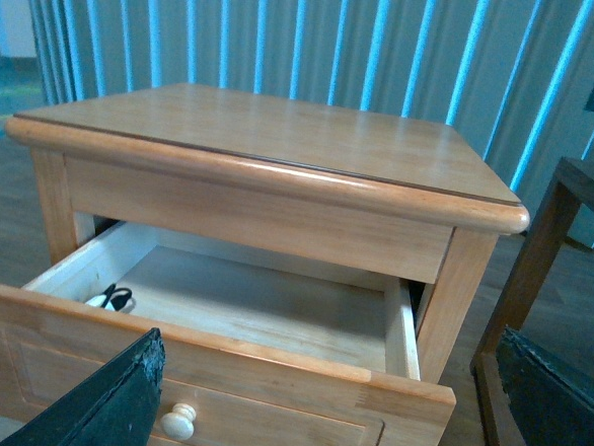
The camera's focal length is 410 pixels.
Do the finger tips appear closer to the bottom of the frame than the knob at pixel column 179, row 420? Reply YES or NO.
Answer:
NO.
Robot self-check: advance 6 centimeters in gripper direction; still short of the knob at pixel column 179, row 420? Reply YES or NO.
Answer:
YES
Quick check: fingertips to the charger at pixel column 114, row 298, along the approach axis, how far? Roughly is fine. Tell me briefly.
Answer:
Something like 27 centimeters.
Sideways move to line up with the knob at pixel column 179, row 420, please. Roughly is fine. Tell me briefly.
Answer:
9 centimeters left or so.
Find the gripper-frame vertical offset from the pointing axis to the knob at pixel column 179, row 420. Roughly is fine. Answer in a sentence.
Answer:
The gripper should go 19 centimeters down.
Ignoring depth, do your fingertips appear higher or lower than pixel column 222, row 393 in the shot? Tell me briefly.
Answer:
In the shot, the fingertips appear higher than pixel column 222, row 393.
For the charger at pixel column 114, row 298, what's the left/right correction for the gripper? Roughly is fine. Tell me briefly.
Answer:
Something like 20 centimeters left.
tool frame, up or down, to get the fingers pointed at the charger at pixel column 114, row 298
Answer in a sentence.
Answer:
Move the gripper down.
